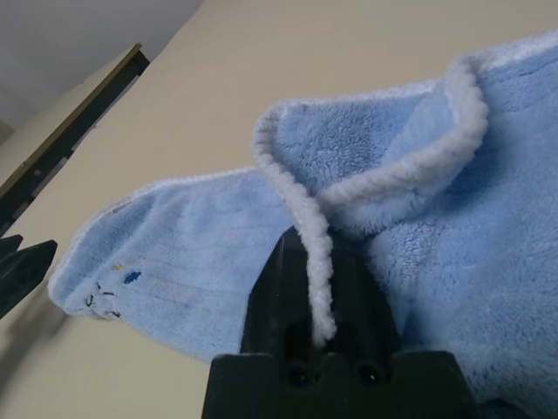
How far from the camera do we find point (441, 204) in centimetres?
11.9

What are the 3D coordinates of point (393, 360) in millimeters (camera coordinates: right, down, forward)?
(22, 28, 66)

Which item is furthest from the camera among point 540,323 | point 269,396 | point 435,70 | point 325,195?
point 435,70

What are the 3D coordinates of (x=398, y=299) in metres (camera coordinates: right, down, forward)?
(0.040, 0.028, 0.112)

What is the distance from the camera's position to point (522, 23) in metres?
0.19

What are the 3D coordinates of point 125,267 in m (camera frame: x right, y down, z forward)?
(-0.089, 0.033, 0.206)

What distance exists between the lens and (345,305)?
0.09m

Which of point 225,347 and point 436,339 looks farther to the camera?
point 225,347

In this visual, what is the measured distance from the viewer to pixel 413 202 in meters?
0.12

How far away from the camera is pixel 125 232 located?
23.2 centimetres

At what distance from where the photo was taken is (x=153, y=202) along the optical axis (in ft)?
0.79

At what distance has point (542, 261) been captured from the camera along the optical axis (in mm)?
92

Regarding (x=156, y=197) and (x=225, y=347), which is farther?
(x=156, y=197)

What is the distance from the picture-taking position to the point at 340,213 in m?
0.12

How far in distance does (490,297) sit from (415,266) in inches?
0.90

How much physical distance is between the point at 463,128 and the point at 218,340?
4.79 inches

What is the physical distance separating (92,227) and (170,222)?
60 millimetres

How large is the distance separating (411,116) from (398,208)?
1.56 inches

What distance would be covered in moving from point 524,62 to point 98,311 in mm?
240

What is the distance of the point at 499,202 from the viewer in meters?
0.11

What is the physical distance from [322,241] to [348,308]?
0.02 meters

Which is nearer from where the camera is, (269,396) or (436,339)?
(269,396)

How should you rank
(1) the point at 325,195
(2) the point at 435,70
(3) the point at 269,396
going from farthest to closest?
(2) the point at 435,70 → (1) the point at 325,195 → (3) the point at 269,396
